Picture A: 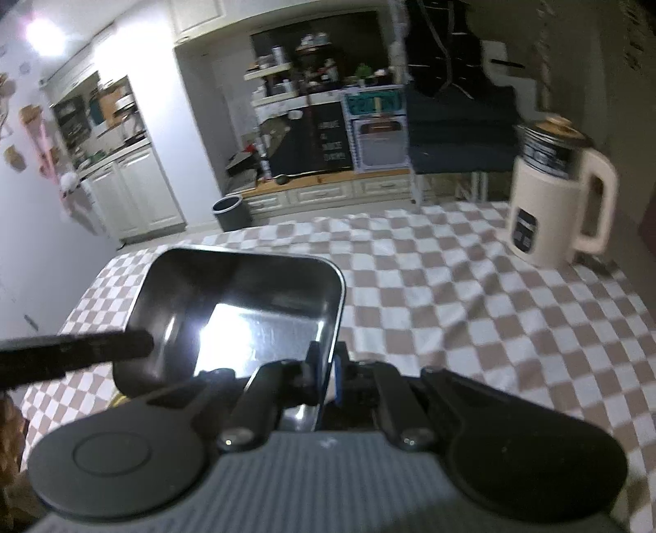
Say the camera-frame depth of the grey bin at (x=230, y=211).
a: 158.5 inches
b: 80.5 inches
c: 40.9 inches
b

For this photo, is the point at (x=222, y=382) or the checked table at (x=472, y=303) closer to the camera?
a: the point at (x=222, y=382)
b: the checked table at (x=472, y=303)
a

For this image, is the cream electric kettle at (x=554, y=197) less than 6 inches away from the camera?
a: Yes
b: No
b

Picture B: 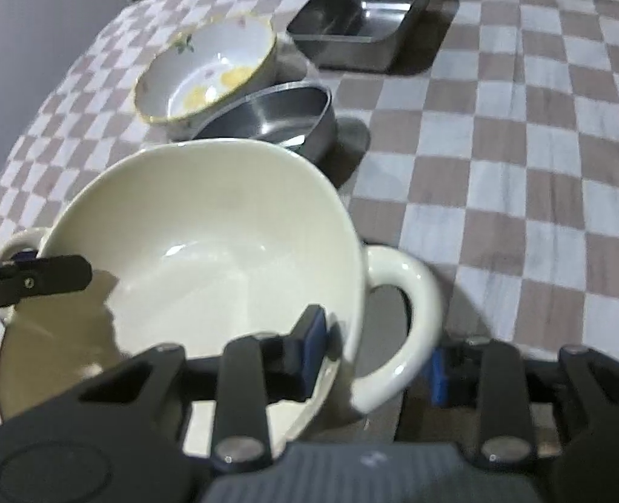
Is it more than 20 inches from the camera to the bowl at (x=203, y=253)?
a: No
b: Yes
a

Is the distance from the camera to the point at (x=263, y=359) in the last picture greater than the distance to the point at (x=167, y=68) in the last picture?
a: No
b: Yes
a

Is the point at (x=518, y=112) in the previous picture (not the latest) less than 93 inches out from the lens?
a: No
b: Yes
b

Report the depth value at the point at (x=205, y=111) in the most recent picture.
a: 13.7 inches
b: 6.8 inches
a

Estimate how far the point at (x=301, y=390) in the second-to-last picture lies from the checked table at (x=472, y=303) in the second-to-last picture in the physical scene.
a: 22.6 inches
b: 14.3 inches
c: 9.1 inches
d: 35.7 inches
b

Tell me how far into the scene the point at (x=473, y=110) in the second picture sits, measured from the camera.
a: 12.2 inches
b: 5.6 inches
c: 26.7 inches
a

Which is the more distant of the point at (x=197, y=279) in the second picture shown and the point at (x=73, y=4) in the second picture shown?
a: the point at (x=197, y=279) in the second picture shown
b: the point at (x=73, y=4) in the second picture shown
b

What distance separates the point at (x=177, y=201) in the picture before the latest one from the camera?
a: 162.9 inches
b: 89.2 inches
b

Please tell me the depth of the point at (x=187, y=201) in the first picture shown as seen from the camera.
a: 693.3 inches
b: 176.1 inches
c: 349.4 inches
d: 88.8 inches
d

